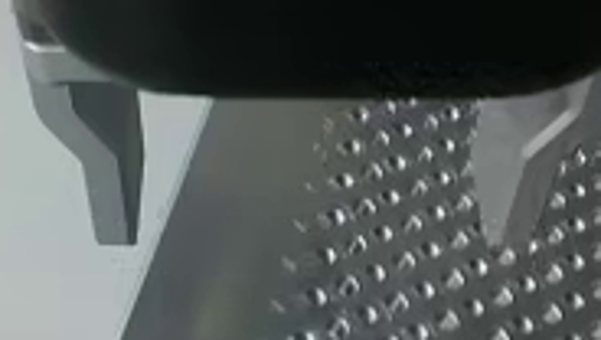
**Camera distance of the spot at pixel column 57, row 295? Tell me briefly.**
Along the camera's viewing axis, the spot at pixel column 57, row 295 is 346 millimeters out.

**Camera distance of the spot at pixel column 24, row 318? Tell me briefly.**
Along the camera's viewing axis, the spot at pixel column 24, row 318 is 337 millimeters out.

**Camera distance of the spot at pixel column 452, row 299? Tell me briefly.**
Along the camera's viewing axis, the spot at pixel column 452, row 299 is 387 millimeters out.

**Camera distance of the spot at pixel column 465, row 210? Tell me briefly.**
Along the camera's viewing axis, the spot at pixel column 465, row 210 is 421 millimeters out.

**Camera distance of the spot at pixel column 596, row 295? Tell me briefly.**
Along the camera's viewing axis, the spot at pixel column 596, row 295 is 412 millimeters out.

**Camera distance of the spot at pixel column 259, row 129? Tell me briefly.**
Along the camera's viewing axis, the spot at pixel column 259, row 129 is 416 millimeters out.

